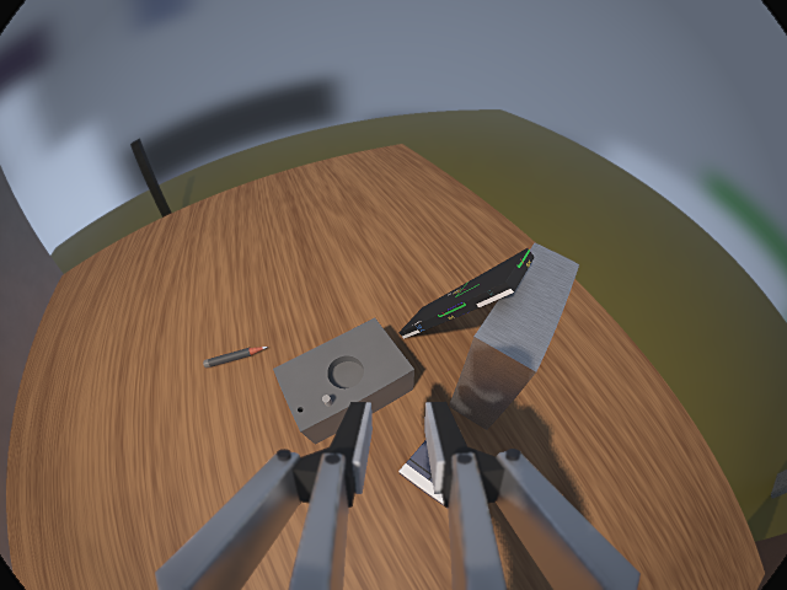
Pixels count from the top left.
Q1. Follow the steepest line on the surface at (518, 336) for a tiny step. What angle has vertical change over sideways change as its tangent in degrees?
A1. 0

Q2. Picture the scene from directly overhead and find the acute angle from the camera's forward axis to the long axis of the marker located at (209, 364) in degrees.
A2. 72

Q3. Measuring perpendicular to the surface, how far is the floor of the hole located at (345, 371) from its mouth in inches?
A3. 0.4

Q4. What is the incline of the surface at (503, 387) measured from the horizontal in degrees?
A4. 90

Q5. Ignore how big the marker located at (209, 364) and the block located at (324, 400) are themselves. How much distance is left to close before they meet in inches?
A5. 2.5

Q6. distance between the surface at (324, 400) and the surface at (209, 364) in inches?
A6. 7.4

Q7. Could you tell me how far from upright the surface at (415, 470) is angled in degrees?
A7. 90

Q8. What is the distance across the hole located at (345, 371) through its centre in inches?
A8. 1.4

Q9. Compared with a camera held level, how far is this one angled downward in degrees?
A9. 48

